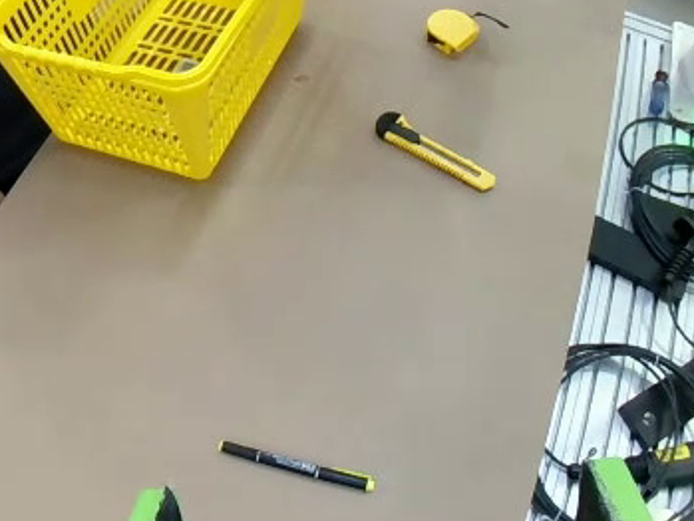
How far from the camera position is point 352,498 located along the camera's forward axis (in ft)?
1.89

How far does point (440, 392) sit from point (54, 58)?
447 millimetres

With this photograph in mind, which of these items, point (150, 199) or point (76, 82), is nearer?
point (76, 82)

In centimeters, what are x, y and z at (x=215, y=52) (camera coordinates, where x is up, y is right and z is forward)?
(17.2, -10.8, 57.1)

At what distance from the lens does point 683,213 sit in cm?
89.5

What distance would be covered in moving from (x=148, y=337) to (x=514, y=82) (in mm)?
505

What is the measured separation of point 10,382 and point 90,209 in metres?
0.20

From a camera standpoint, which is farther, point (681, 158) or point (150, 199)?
point (681, 158)

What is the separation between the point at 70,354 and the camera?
0.63 m

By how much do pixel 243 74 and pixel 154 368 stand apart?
0.979 ft

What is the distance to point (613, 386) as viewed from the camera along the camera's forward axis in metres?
0.78

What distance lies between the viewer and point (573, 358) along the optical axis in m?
0.79

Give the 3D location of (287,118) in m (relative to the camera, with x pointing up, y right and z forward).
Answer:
(0.157, -0.065, 0.780)

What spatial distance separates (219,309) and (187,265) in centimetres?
5.8

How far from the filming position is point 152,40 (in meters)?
0.83

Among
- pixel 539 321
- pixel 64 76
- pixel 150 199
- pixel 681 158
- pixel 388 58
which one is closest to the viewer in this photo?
pixel 64 76

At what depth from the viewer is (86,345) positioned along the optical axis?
638 millimetres

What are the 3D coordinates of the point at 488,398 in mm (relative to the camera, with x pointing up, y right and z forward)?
(-123, 126, 624)

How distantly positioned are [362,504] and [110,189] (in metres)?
0.41

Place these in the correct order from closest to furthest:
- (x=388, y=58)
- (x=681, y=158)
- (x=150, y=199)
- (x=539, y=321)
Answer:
(x=539, y=321) < (x=150, y=199) < (x=388, y=58) < (x=681, y=158)

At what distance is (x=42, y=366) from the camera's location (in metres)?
0.62

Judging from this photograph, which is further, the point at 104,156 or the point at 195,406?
the point at 104,156

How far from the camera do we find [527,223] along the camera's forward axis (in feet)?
2.36
